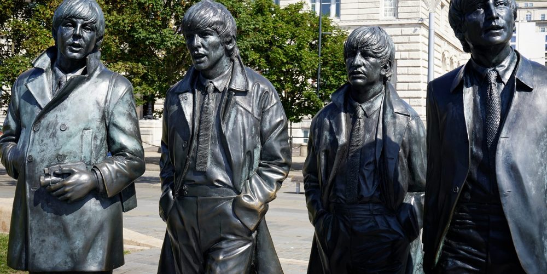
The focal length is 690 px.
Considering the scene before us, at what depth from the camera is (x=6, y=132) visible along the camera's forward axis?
4.56 m

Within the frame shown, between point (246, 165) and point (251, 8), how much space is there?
22.5 metres

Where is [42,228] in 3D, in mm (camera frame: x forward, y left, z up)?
(4301, 1430, -564)

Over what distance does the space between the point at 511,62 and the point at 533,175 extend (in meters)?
0.63

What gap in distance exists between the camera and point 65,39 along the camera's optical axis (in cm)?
443

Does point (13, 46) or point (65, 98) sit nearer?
point (65, 98)

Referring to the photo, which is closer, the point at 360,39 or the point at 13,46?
the point at 360,39

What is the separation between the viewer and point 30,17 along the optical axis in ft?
61.8

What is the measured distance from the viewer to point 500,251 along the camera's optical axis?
3.44 metres

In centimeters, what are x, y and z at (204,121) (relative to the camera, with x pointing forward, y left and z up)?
(455, 45, 10)

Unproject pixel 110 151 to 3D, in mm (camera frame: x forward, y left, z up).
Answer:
(4520, 1058, -94)

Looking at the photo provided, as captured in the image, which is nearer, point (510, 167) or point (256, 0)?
point (510, 167)

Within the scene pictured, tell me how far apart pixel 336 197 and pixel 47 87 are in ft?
6.59

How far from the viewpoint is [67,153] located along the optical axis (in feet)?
14.3

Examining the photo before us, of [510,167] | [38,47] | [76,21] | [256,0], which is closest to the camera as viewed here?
[510,167]

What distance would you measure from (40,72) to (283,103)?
23.4m

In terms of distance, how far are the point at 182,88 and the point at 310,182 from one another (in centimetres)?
111

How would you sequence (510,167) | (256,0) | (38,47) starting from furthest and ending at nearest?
(256,0), (38,47), (510,167)

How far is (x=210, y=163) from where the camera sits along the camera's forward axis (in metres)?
4.49

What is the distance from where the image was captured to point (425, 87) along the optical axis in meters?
36.2

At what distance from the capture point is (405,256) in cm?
466

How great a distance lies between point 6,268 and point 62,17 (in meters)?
4.31

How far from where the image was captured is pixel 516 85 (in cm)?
354
